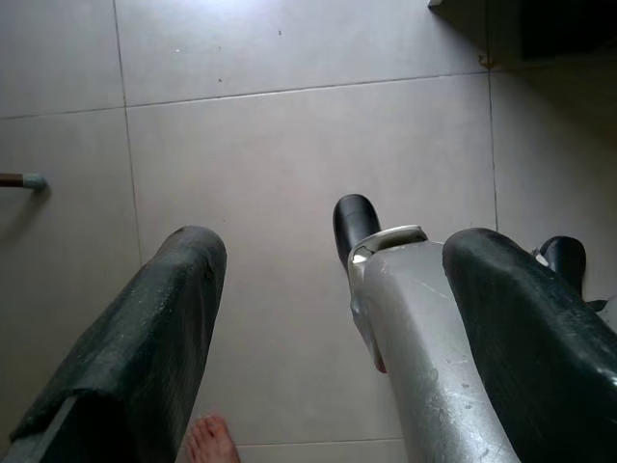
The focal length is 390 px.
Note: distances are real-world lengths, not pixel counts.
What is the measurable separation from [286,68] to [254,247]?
29.5cm

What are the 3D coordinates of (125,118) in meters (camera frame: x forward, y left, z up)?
(0.656, 0.314, 0.195)

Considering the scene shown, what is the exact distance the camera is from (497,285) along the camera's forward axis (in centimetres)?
7.6

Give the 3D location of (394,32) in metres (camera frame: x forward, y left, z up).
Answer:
(0.619, -0.131, 0.321)

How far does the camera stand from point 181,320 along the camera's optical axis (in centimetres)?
6.7

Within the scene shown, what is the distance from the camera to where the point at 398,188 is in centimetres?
63.5

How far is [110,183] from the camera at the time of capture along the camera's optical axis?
667mm

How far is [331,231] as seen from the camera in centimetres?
64.7

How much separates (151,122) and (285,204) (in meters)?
0.264

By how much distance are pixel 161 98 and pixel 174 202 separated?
0.172 m

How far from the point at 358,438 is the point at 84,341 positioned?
70.6cm

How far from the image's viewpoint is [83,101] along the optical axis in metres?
0.658

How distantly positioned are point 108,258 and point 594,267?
0.805m

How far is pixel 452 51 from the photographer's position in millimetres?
616

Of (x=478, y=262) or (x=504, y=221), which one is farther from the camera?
(x=504, y=221)

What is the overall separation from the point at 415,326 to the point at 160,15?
0.689 meters

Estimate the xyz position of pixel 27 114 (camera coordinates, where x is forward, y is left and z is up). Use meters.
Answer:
(0.665, 0.487, 0.205)

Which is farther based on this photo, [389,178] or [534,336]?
[389,178]

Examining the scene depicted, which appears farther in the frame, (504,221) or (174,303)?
(504,221)

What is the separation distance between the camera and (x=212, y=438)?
66.9 centimetres

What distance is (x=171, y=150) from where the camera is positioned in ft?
2.149
